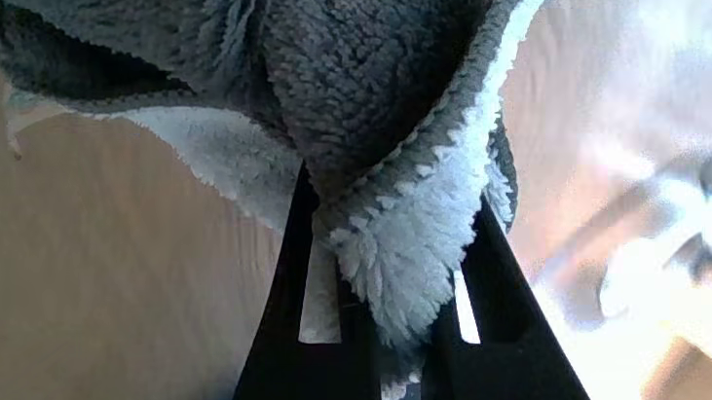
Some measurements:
Operator: Along the viewing direction, how far away is pixel 247,288?
Robot: 41.8 centimetres
Operator: Compute the depth of pixel 34,356 in camera coordinates.
Robot: 32.1 centimetres
Operator: I'd like the distance from the camera to pixel 204,357.
Robot: 43.1 centimetres
Operator: Measure how far pixel 34,356 and pixel 247,288 are from each other.
Robot: 13.7 centimetres
Operator: closer to camera: pixel 557,145 or pixel 147,303?
Robot: Pixel 147,303
Operator: Estimate the camera's range to pixel 89,389.
Robot: 36.7 centimetres
Operator: Roughly how far is pixel 204,357 from pixel 147,303 in the actual scene?
Robot: 9.0 centimetres
Operator: What's the straight distance from pixel 89,389 over to pixel 557,145?
Robot: 45.8 centimetres
